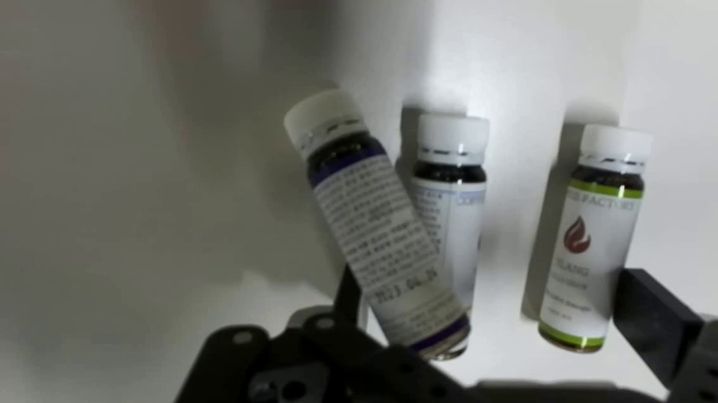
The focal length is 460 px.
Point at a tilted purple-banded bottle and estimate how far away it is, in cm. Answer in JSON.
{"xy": [386, 239], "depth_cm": 12.7}
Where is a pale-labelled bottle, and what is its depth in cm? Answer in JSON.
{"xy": [459, 215], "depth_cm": 14.6}
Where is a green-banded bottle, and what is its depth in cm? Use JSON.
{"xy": [592, 246], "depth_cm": 15.8}
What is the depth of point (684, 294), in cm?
19.9
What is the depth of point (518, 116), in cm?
16.4
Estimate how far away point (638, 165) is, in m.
0.15
